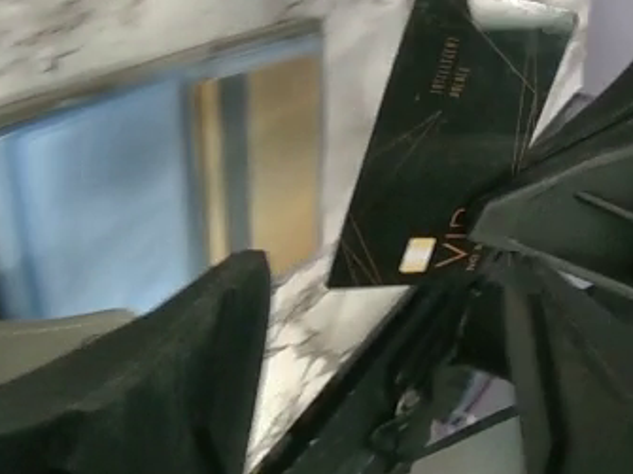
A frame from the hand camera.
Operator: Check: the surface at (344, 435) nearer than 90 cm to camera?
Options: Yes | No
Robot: Yes
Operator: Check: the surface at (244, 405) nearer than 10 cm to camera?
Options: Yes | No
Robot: No
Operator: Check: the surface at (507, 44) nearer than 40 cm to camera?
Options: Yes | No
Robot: Yes
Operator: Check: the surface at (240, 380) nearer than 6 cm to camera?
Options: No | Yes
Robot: No
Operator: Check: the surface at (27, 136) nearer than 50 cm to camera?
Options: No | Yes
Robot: Yes
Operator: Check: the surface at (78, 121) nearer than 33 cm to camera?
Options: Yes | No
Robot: Yes
